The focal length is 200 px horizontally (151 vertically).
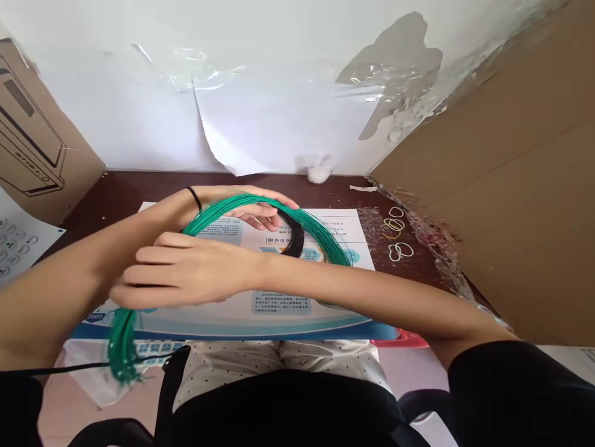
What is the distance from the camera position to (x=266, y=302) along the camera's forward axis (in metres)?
0.276

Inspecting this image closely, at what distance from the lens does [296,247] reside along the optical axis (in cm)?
34.0

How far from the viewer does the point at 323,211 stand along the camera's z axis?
1.328ft

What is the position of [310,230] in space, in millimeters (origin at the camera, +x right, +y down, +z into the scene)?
(22, 15, 348)

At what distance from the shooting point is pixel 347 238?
1.226 ft

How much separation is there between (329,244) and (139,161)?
17.48 inches

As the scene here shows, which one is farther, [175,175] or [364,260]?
[175,175]

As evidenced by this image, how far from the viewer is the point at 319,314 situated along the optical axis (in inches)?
10.83

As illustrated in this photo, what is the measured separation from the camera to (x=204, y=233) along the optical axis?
13.20 inches

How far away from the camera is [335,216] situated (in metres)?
0.403

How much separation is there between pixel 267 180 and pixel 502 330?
1.465ft

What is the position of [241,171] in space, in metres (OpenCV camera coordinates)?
(-0.116, -0.142, 0.395)

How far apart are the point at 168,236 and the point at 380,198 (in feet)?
1.405

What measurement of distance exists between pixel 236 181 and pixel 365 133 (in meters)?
0.297

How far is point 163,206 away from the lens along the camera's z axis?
8.35 inches

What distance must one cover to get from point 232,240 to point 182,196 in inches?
5.36

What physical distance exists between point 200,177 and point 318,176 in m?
0.275

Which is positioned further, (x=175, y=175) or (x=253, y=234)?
(x=175, y=175)

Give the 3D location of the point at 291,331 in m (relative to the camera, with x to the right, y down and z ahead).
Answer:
(-0.009, 0.193, 0.268)

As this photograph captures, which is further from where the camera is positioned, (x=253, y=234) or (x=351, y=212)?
(x=351, y=212)

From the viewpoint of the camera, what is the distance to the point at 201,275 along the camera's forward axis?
0.497 ft
